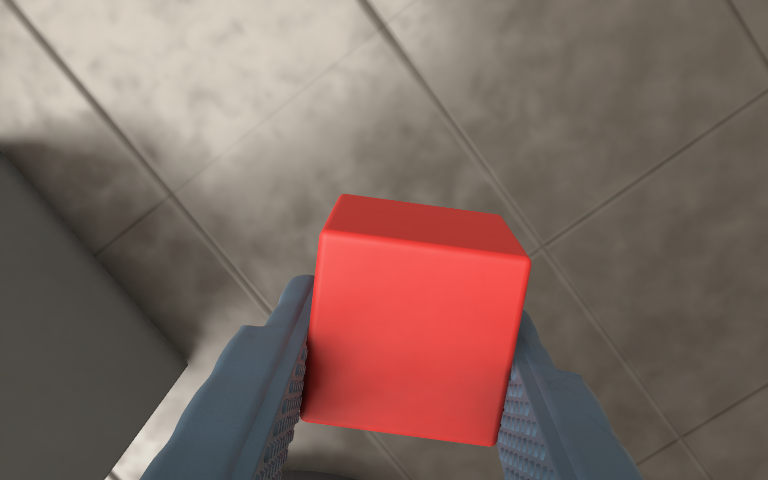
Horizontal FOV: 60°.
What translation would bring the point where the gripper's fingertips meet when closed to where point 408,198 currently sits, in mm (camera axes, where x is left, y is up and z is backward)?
(-21, 73, -544)

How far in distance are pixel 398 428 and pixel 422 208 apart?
6.3 centimetres

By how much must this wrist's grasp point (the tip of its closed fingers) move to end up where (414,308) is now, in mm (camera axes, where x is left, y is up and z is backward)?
(-1, 10, 49)

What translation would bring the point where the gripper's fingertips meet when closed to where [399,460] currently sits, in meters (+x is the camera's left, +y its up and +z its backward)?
(-0.013, -0.247, -0.625)

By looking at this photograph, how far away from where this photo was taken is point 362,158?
2.432 feet

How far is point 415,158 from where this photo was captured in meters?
0.74

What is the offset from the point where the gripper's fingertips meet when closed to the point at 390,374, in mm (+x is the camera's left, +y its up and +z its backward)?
(5, -6, 44)

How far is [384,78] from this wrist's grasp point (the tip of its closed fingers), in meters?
0.55

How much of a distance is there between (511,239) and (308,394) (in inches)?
2.51

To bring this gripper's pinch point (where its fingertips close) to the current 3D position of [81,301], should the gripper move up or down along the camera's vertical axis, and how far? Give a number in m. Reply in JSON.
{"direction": "down", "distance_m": 0.038}

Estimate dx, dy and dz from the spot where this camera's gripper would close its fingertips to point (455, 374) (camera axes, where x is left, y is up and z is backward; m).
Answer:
(-0.011, -0.006, 0.045)

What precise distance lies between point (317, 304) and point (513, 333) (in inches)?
1.85

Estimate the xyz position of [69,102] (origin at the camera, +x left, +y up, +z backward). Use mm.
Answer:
(345, 151, -735)

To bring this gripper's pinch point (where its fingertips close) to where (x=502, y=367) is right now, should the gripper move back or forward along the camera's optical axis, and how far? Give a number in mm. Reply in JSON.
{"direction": "back", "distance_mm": 46}

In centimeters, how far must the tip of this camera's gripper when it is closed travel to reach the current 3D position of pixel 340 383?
4.7

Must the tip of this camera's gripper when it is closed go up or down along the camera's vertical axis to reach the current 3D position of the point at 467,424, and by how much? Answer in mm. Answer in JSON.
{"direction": "down", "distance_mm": 19}

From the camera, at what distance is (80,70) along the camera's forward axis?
2.382 ft

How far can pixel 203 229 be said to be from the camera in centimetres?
76.6

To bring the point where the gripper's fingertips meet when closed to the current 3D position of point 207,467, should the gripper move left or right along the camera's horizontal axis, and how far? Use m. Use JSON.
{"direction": "left", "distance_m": 0.033}

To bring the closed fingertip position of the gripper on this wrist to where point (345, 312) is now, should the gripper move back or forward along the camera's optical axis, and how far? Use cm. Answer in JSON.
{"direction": "back", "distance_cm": 4.8}
